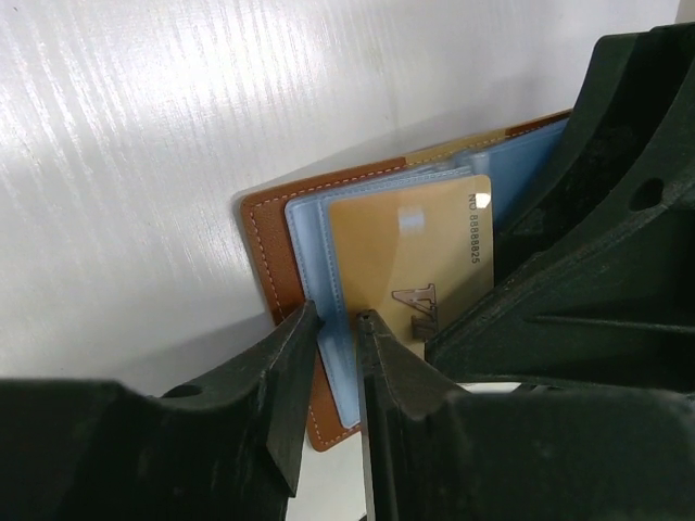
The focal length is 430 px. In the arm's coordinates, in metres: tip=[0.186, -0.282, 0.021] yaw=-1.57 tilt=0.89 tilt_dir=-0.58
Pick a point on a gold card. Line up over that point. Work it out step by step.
Gold card: at (414, 246)
Where the gripper would land: (331, 318)
Gap right in the image: about 0.025 m
Gap up in the image: about 0.025 m
Image right, in the arm's axes = (cos(yaw), sin(yaw)) = (cos(-1.57), sin(-1.57)) = (0.001, -1.000)
Image up, in the arm's axes = (-sin(yaw), cos(yaw)) = (1.000, 0.001)
Move = gap right * image right + gap up * image up = 0.025 * (0.001, -1.000) + 0.025 * (1.000, 0.001) = (0.025, -0.025) m
New position = tip + move = (0.186, -0.282) + (0.025, -0.025) = (0.211, -0.307) m
Length of the move = sqrt(0.025^2 + (-0.025)^2) = 0.035 m
Already lined up (within 0.02 m)? 0.035 >= 0.02, so no
